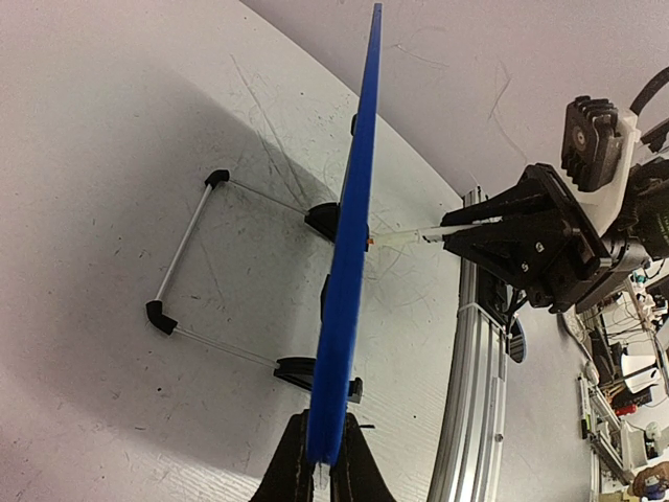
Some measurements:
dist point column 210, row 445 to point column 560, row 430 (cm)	61.0
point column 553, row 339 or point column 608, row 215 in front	point column 608, row 215
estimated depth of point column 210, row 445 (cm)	20.0
